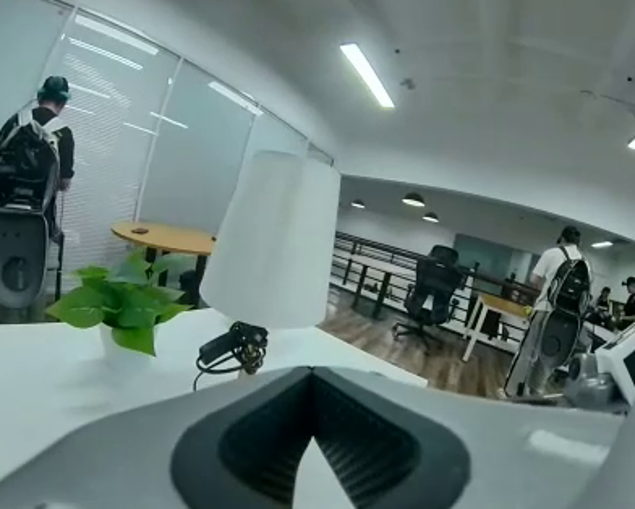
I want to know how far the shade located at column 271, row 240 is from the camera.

8.8 in

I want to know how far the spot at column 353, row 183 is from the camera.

191.4 in

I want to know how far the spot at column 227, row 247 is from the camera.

9.1 in

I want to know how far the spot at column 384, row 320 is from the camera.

125.4 in

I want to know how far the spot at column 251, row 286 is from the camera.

8.7 in

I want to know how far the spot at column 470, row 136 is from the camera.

116.7 in

